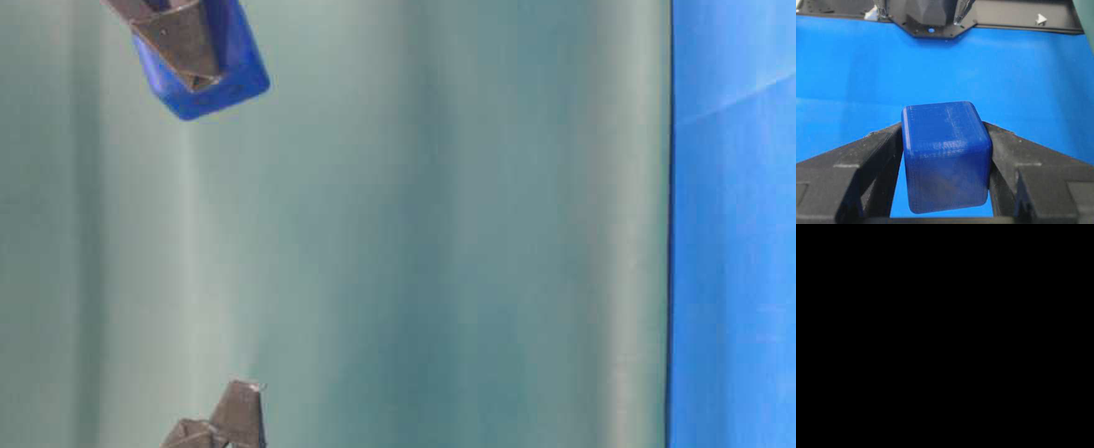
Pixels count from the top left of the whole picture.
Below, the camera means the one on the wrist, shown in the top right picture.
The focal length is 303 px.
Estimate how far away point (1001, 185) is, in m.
0.124
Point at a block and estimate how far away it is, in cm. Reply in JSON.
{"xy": [944, 159], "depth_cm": 11.2}
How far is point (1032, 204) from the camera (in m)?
0.080
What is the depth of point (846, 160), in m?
0.096
